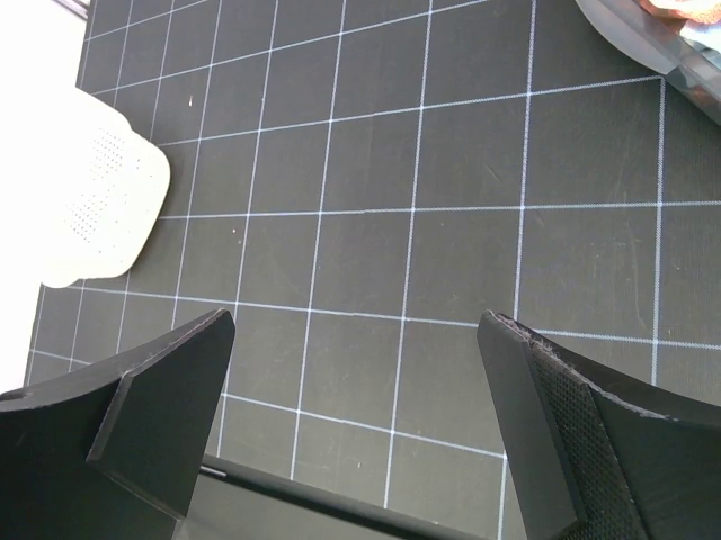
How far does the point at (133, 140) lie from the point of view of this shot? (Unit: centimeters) The depth is 54 cm.
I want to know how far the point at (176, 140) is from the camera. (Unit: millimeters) Its depth is about 620 mm.
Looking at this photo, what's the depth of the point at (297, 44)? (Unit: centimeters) The depth is 54 cm.
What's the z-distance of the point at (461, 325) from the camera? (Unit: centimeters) It's roughly 40 cm from the lens.
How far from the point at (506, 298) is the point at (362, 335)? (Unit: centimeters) 15 cm
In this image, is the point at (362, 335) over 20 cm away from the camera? Yes.
